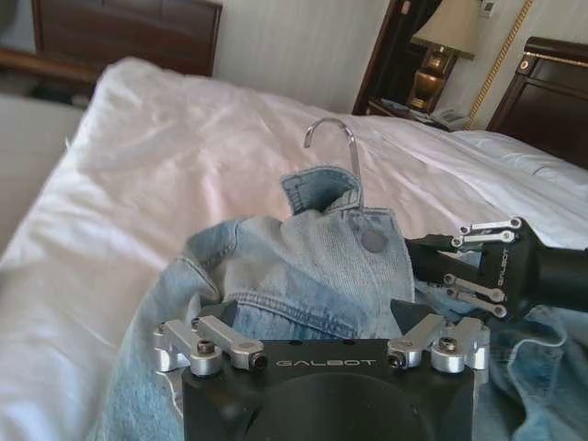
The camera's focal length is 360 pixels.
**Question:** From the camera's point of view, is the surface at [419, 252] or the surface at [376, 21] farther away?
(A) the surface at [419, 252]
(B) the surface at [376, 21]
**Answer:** (B) the surface at [376, 21]

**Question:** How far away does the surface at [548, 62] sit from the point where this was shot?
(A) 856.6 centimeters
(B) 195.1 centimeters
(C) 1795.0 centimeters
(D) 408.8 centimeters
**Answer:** (B) 195.1 centimeters

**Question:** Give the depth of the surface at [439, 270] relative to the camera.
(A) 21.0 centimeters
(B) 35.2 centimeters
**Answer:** (B) 35.2 centimeters

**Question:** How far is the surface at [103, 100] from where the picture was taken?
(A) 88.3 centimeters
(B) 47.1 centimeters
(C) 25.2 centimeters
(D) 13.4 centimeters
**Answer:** (A) 88.3 centimeters

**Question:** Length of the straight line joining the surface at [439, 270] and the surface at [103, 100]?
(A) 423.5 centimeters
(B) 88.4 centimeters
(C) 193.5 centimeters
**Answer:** (B) 88.4 centimeters

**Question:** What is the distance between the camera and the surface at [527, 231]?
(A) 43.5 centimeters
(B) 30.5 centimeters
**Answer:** (B) 30.5 centimeters

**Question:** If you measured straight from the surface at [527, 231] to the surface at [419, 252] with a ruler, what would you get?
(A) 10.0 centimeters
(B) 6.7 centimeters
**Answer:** (A) 10.0 centimeters

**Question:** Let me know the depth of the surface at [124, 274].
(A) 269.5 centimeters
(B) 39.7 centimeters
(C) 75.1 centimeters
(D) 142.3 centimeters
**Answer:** (B) 39.7 centimeters

